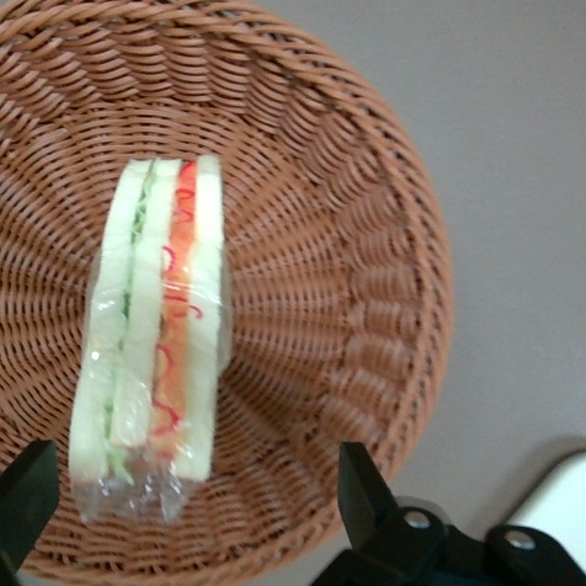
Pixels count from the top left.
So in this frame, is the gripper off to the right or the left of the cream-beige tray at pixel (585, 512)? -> left
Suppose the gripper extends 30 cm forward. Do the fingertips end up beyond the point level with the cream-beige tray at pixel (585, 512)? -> yep
